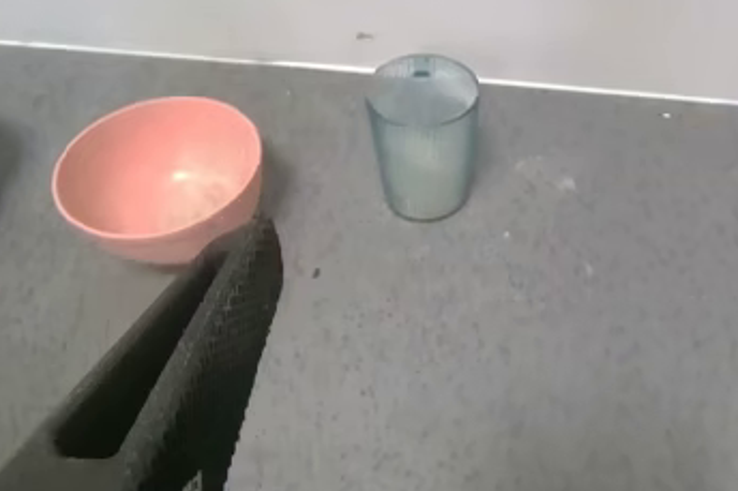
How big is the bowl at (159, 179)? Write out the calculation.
Real size ≈ 14.8 cm
Edge pixels: (52, 181), (260, 181)
Size in the image = 260 - 52 = 208 px
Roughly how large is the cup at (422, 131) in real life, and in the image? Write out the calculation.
Real size ≈ 13.0 cm
Edge pixels: (422, 54), (422, 221)
Size in the image = 221 - 54 = 167 px
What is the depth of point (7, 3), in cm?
67.2
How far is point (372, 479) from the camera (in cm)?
44.1
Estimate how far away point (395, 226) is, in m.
0.574
